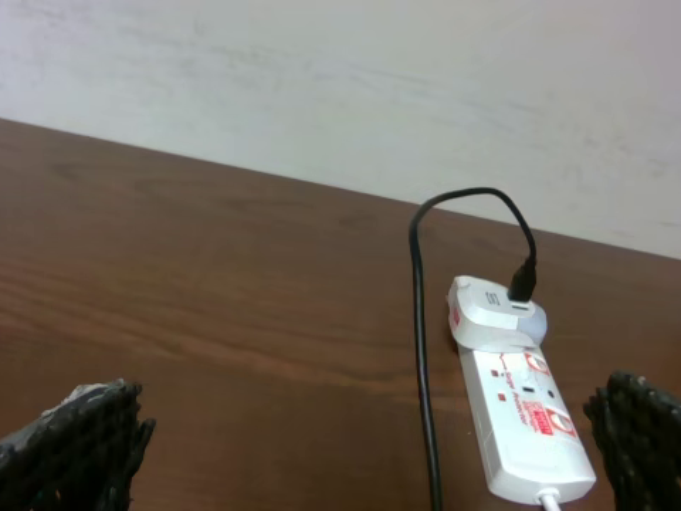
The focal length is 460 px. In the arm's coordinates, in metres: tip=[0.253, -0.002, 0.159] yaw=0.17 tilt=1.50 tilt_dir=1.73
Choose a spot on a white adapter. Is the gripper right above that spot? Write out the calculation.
White adapter: pixel (539, 473)
Going straight down, the gripper lands: below the picture
Error right in the picture ≈ 0.130 m
Error up in the picture ≈ 0.105 m
Picture right, in the arm's axes = (cos(yaw), sin(yaw)) = (cos(0.17), sin(0.17)) = (0.986, 0.169)
Picture up, in the arm's axes = (-sin(yaw), cos(yaw)) = (-0.169, 0.986)
Move = error right × picture right + error up × picture up = 0.130 × (0.986, 0.169) + 0.105 × (-0.169, 0.986) = (0.110, 0.126) m
New position = tip + move = (0.253, -0.002) + (0.110, 0.126) = (0.363, 0.124) m
Distance to move = √(0.110² + 0.126²) = 0.167 m
Lined up (within 0.02 m)? 0.167 ≥ 0.02, so no
